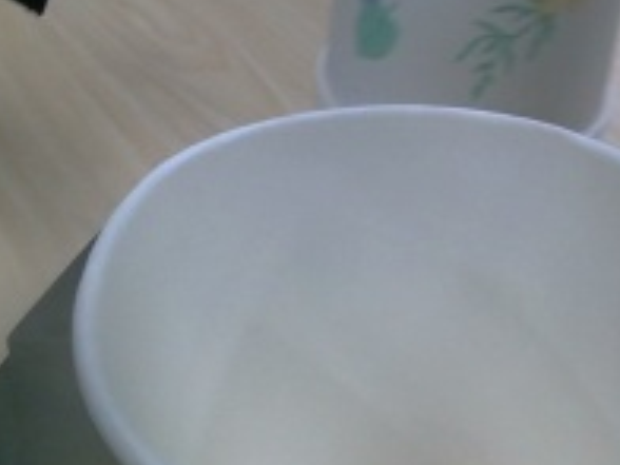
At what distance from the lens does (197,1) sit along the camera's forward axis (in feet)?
1.275

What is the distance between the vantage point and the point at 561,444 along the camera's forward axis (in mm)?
93

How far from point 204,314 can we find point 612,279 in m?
0.051

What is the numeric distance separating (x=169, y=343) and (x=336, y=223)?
0.088 feet

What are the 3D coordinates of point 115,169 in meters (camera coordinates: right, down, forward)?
(-0.082, -0.027, 0.294)

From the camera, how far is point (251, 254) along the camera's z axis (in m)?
0.090

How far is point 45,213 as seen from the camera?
0.278 meters

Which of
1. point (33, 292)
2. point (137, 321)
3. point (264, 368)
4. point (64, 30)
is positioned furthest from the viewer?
point (64, 30)

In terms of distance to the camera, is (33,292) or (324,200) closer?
(324,200)

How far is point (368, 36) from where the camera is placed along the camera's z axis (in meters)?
0.141

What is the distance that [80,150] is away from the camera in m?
0.303

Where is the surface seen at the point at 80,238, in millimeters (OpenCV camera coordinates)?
(-88, 2, 268)

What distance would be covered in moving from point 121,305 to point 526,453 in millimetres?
61

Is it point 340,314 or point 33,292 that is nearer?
point 340,314

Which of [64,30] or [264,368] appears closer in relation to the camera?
[264,368]

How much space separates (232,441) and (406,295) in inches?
1.26

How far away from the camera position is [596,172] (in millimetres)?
85

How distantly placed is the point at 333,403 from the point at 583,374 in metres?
0.036

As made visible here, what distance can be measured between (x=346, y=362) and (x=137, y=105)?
0.824 ft

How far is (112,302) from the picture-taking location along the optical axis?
0.072 meters

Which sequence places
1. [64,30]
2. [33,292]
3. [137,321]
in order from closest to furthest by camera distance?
[137,321] → [33,292] → [64,30]

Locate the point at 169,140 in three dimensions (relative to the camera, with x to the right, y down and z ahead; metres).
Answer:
(-0.062, -0.041, 0.306)

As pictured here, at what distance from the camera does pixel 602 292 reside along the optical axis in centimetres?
8.5
